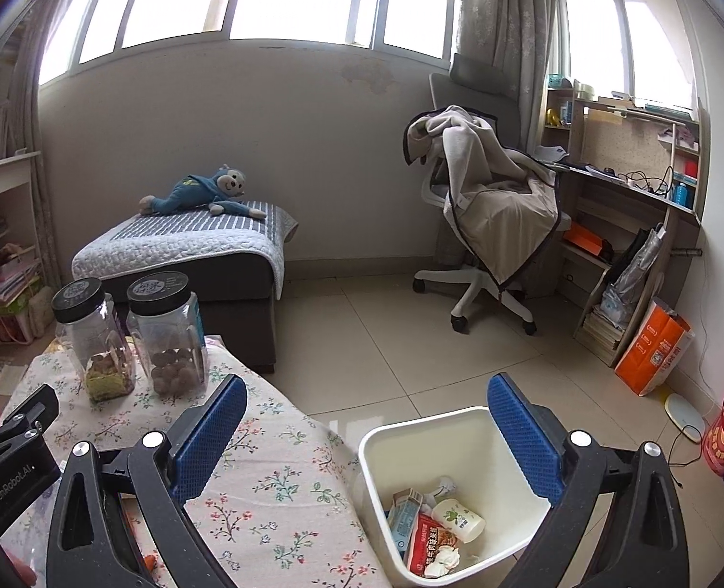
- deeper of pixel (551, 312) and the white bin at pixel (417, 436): Pixel (551, 312).
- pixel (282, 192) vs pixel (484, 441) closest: Pixel (484, 441).
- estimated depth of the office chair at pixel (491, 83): 41 in.
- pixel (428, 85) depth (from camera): 43 in.
